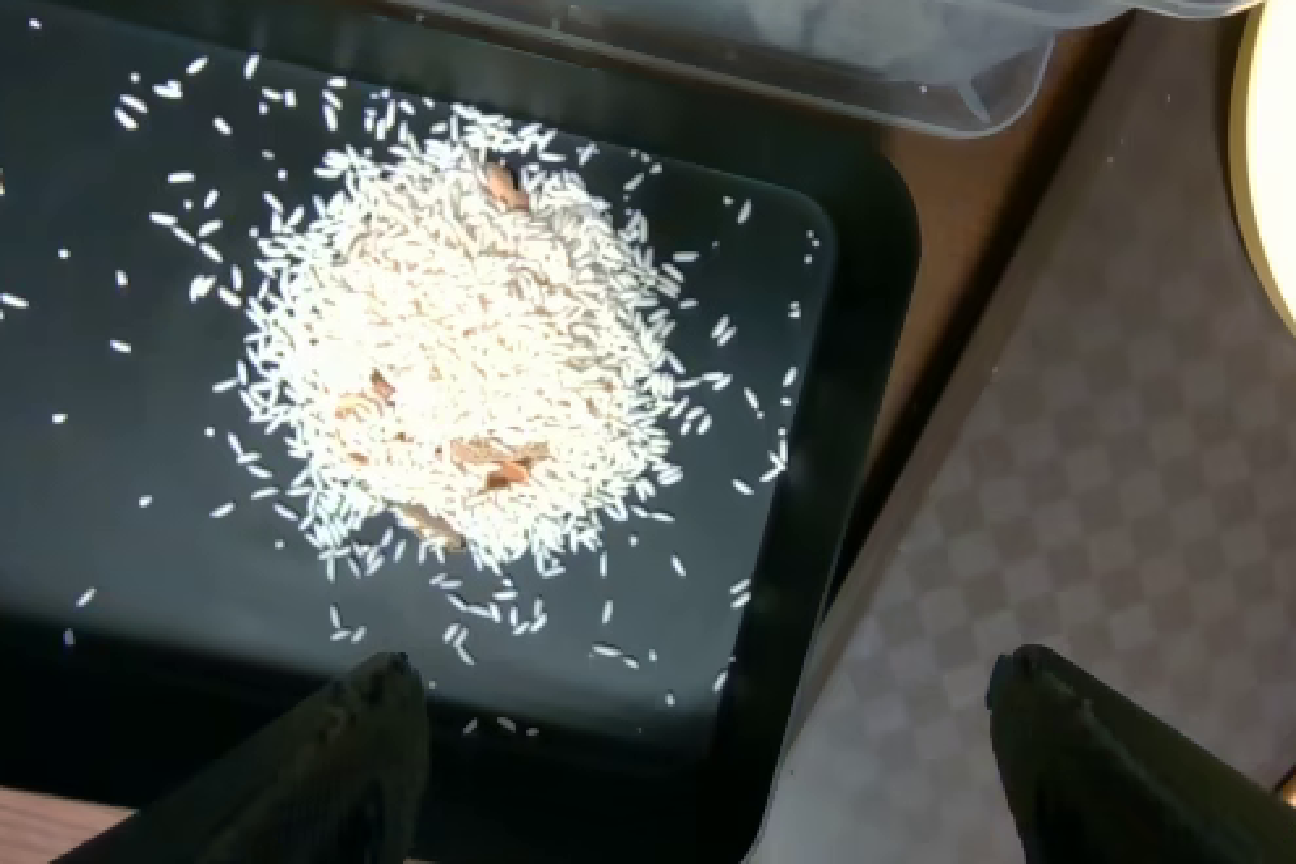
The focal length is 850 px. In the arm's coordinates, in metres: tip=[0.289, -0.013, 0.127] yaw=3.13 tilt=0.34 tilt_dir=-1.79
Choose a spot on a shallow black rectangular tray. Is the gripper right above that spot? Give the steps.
Shallow black rectangular tray: at (87, 721)
Spot straight below the gripper: (664, 457)
Error right in the image ≈ -0.150 m
Error up in the image ≈ -0.068 m
Image right, in the arm's axes = (cos(yaw), sin(yaw)) = (cos(3.13), sin(3.13)) = (-1.000, 0.012)
Image up, in the arm's axes = (-sin(yaw), cos(yaw)) = (-0.012, -1.000)
Move = error right · image right + error up · image up = -0.150 · (-1.000, 0.012) + (-0.068) · (-0.012, -1.000) = (0.151, 0.066) m
New position = tip + move = (0.289, -0.013) + (0.151, 0.066) = (0.440, 0.053) m
Length of the move = √(0.151² + 0.066²) = 0.165 m
Lined up (within 0.02 m)? 0.165 ≥ 0.02, so no
